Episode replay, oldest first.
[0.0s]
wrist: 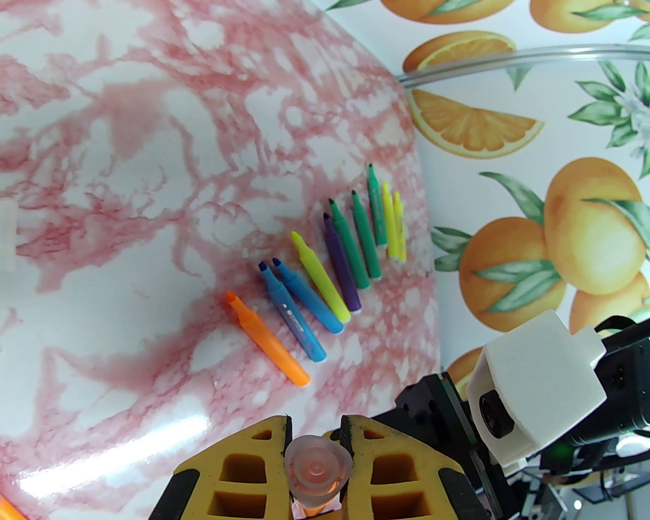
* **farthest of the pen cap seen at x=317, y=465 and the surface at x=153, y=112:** surface at x=153, y=112
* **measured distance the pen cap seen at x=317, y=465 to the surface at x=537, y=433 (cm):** 6
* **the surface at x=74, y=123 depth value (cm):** 15
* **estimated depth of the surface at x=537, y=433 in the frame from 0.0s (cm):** 7
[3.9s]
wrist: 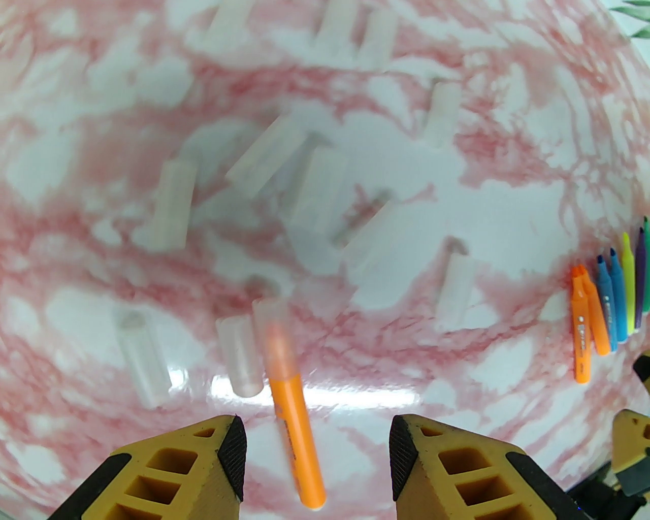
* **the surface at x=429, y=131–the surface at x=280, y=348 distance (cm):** 13
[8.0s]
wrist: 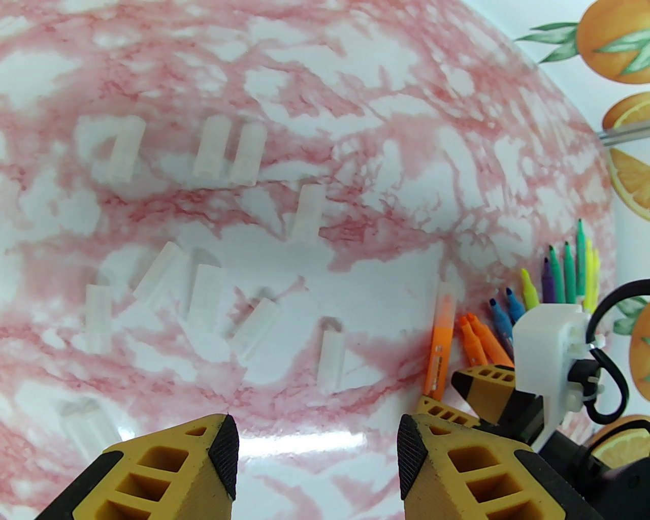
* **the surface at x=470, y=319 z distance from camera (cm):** 26
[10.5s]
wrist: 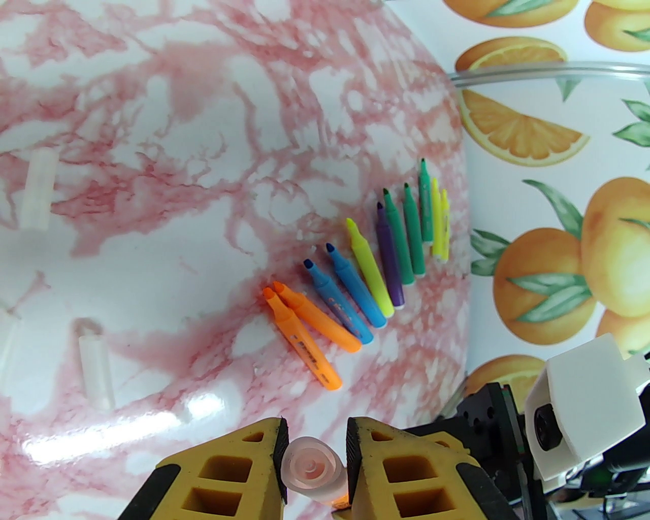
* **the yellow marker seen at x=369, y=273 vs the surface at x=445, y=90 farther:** surface at x=445, y=90
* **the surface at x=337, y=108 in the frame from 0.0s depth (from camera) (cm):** 43
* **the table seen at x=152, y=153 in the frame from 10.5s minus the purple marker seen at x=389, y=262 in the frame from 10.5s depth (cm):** -20
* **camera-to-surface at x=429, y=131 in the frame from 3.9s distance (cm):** 16
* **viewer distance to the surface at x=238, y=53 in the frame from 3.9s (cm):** 13
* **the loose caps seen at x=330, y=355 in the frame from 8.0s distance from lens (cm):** 22
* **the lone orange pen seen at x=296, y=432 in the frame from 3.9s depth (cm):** 15
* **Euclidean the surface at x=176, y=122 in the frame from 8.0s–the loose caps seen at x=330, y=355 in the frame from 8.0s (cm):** 17
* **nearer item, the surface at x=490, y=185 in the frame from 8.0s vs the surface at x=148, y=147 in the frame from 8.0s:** surface at x=148, y=147 in the frame from 8.0s
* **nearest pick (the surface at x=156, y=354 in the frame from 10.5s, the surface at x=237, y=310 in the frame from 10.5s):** surface at x=156, y=354 in the frame from 10.5s
